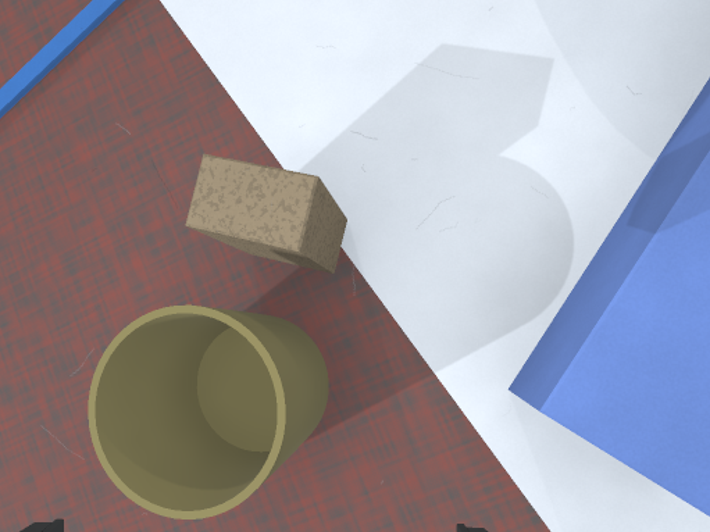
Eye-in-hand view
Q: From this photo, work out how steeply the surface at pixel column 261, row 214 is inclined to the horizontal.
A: 0 degrees
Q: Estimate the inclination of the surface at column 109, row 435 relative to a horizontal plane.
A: 90 degrees
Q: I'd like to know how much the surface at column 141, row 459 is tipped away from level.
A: 90 degrees
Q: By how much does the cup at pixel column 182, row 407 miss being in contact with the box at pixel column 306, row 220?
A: 2.1 cm
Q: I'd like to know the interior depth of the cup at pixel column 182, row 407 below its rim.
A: 6.7 cm
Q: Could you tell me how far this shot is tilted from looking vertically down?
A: 10 degrees
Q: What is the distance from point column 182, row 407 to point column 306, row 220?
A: 9.5 cm
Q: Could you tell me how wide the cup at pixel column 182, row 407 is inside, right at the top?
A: 5.4 cm
